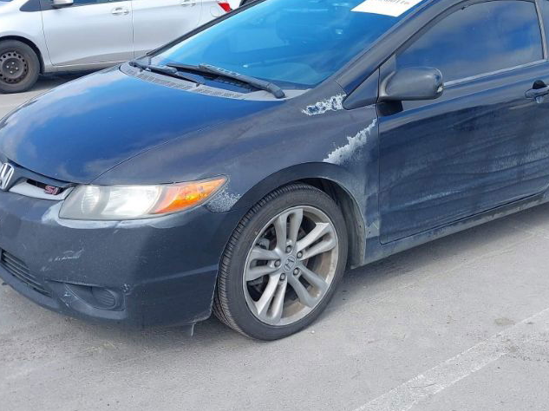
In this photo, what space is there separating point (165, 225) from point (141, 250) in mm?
128

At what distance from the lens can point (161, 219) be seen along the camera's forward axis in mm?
3092

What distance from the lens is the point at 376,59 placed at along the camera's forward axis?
3.78 meters

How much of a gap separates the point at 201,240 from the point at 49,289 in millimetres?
656

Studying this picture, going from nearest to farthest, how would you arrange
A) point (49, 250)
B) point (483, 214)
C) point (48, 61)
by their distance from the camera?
1. point (49, 250)
2. point (483, 214)
3. point (48, 61)

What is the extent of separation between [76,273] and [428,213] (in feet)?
5.83

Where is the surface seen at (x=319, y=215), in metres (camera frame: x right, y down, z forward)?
(0.20, 0.04, 3.55)

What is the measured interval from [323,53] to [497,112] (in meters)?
1.01

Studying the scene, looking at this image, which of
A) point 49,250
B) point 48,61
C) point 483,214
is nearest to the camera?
point 49,250

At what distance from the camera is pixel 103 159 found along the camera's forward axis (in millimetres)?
3244

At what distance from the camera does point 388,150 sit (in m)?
3.71

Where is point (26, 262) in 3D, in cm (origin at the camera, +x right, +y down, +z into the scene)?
(-100, 23, 328)

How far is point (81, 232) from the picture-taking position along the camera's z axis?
3127 millimetres

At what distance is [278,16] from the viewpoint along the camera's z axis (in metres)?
4.52

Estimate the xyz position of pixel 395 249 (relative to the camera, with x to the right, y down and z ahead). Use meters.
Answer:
(0.61, 0.22, 3.93)

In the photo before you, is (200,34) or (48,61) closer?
(200,34)

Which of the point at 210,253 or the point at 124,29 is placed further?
the point at 124,29

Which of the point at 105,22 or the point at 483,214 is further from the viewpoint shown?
the point at 105,22

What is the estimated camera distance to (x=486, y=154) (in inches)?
164

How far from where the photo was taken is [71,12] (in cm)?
958

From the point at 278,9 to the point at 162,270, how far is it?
6.89ft

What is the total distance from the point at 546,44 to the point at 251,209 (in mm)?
2344

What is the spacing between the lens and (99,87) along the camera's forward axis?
410 centimetres
